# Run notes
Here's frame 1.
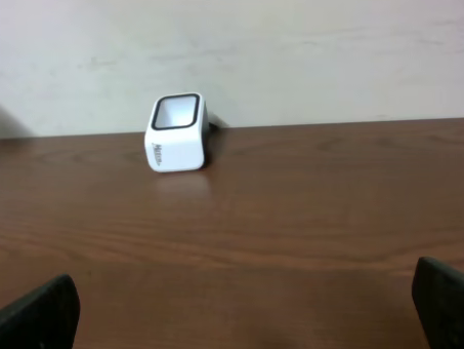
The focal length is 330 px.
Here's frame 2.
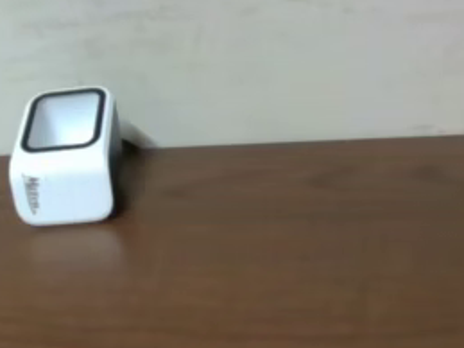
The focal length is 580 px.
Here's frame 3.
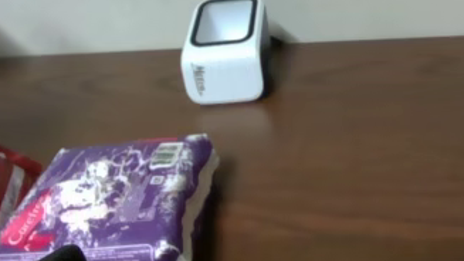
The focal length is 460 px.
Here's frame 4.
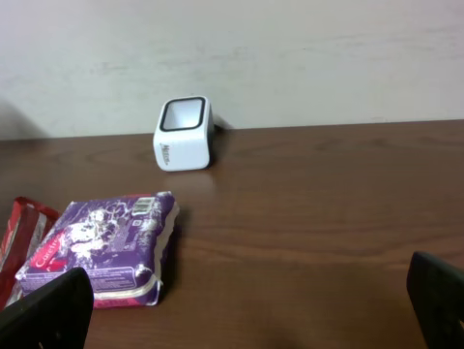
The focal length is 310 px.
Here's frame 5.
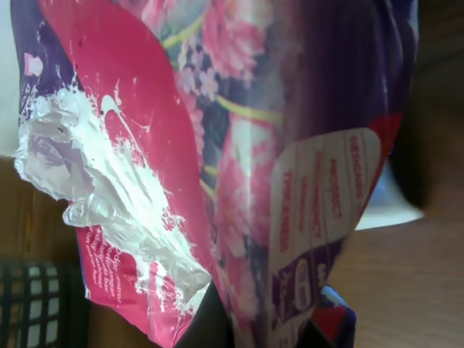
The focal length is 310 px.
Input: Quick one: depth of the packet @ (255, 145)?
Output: approximately 5.8cm
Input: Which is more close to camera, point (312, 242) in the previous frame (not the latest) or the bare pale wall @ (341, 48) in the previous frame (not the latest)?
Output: point (312, 242) in the previous frame (not the latest)
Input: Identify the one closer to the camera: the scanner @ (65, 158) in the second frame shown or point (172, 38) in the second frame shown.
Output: the scanner @ (65, 158) in the second frame shown
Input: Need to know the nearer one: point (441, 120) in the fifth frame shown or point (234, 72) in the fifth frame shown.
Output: point (234, 72) in the fifth frame shown
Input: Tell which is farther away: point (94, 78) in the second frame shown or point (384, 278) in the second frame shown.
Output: point (94, 78) in the second frame shown
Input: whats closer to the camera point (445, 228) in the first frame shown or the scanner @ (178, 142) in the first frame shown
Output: point (445, 228) in the first frame shown
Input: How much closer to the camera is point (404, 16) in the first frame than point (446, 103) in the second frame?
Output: 10.6cm
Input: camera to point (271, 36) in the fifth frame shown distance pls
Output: approximately 5.5cm
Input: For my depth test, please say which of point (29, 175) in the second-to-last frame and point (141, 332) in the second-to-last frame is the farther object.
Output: point (29, 175) in the second-to-last frame
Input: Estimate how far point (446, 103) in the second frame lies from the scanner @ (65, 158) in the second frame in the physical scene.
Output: approximately 36.5cm
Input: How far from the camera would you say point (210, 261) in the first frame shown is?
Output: approximately 34.3cm
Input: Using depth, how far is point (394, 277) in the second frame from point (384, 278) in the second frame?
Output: approximately 0.7cm
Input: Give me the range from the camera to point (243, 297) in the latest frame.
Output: approximately 6.2cm
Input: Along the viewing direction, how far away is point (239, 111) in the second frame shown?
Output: approximately 61.2cm
